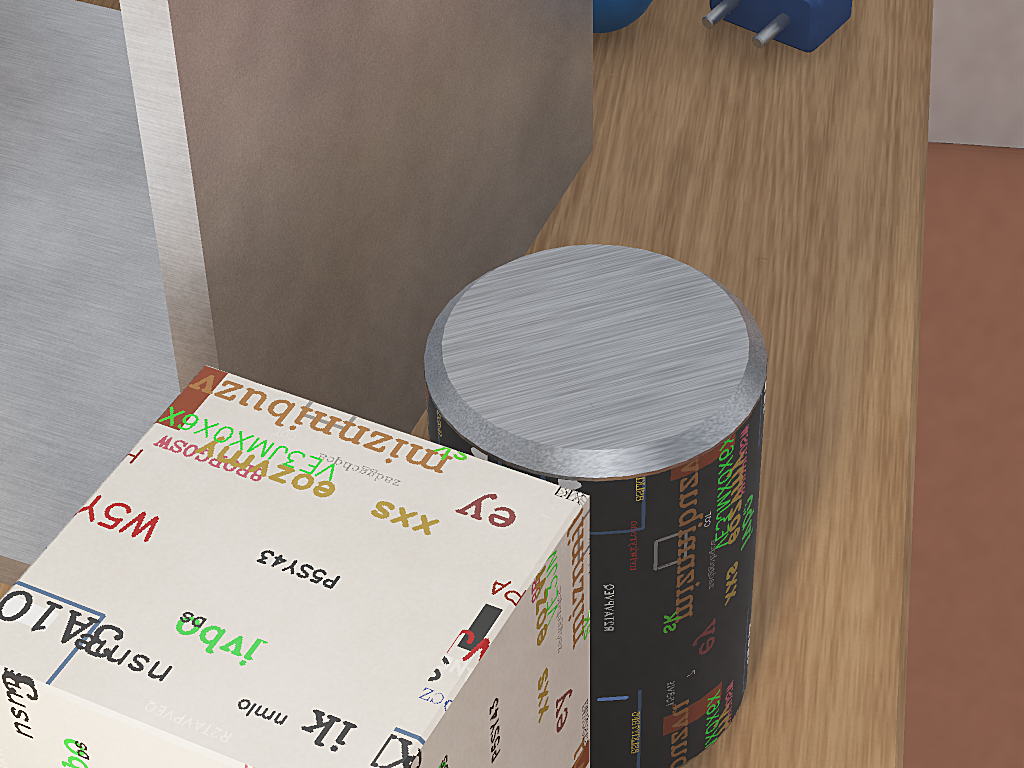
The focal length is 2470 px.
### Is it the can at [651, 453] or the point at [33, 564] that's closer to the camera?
The point at [33, 564].

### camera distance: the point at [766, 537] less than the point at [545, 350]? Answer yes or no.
No.

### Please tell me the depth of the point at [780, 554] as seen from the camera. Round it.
63 cm.

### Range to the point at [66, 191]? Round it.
73 cm.

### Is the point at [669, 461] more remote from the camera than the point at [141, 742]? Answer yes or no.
Yes.

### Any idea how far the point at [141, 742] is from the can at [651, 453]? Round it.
17 cm.

